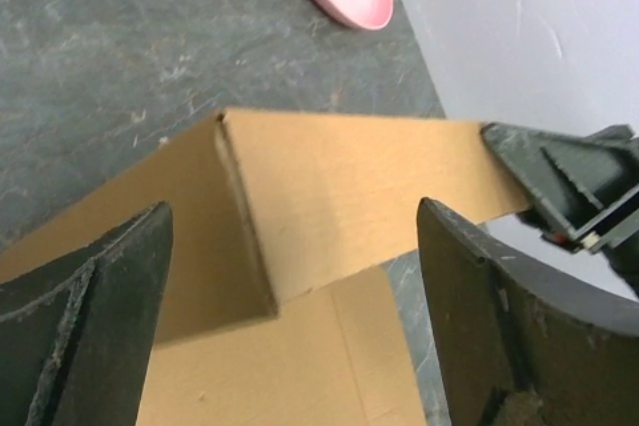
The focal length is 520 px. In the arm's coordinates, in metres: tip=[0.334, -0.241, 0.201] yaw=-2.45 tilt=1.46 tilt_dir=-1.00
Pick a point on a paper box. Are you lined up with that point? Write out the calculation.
Paper box: pixel (289, 204)
Spot straight below the gripper: (270, 220)
Error right in the picture ≈ 0.008 m
Error up in the picture ≈ 0.008 m
Picture right, in the arm's axes = (cos(yaw), sin(yaw)) = (cos(-2.45), sin(-2.45)) = (-0.770, -0.638)
Picture up, in the arm's axes = (-sin(yaw), cos(yaw)) = (0.638, -0.770)
Move = error right × picture right + error up × picture up = 0.008 × (-0.770, -0.638) + 0.008 × (0.638, -0.770) = (-0.001, -0.011) m
Target = tip + move = (0.334, -0.241) + (-0.001, -0.011) = (0.333, -0.252) m
Length of the move = √((-0.001)² + (-0.011)²) = 0.011 m
Lined up (within 0.02 m)? 0.011 < 0.02, so yes
